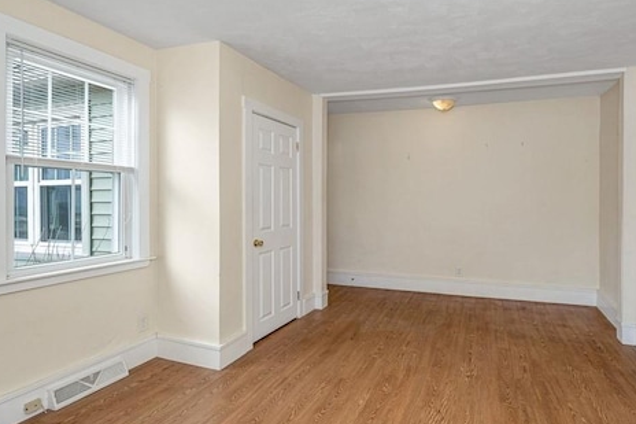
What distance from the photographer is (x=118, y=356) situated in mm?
2998

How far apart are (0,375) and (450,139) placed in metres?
4.85

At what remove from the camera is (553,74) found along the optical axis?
129 inches

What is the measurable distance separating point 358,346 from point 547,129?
11.6 ft

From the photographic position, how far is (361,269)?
18.4ft

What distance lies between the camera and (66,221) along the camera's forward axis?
2.78 m

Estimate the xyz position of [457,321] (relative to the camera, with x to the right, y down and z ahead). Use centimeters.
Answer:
(152, 118, 396)

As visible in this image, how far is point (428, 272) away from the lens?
5.18 m

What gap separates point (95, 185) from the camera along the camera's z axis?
9.68ft

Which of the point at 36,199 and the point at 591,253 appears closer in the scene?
the point at 36,199

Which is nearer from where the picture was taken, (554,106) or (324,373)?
(324,373)

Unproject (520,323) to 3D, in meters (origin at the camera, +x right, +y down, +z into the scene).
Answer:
(2.18, 1.18, 3.85)

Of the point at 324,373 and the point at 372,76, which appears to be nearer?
the point at 324,373

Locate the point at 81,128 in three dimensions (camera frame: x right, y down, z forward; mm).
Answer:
(-1646, -597, 2803)

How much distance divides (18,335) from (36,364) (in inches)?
8.9

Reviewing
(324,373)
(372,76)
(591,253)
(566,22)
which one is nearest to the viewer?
(566,22)

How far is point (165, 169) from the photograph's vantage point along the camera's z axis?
3226 millimetres

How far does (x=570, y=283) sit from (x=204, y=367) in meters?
4.25

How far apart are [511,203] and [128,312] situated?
172 inches

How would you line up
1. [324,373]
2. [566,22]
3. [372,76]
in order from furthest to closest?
1. [372,76]
2. [324,373]
3. [566,22]

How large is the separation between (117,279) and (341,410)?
1.92 m

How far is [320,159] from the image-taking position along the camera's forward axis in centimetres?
448

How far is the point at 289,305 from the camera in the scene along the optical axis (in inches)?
161
